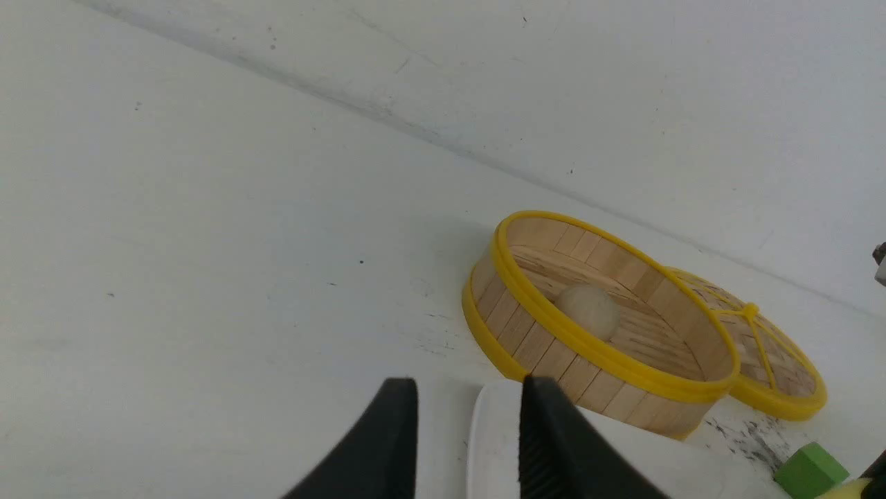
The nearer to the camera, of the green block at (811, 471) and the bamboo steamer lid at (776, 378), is the green block.
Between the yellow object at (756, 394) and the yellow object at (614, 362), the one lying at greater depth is the yellow object at (756, 394).
